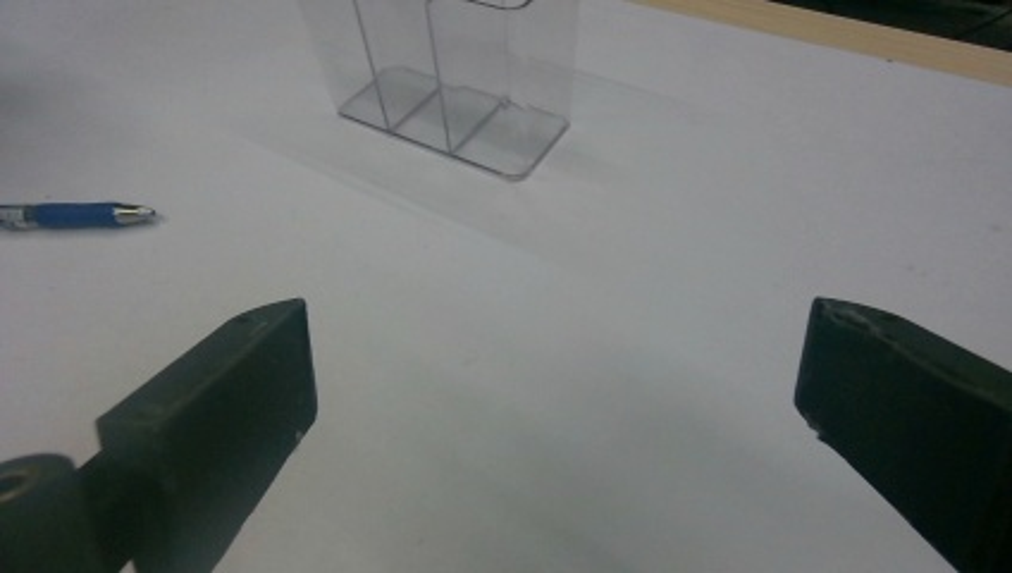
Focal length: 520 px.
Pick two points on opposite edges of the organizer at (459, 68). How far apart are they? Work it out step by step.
Physical size ≈ 13.0 cm
Opposite edges: (332, 89), (569, 89)
Size in pixels = 569 − 332 = 237 px
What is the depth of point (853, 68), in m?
0.31
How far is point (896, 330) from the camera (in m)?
0.08
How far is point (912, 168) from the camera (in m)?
0.26
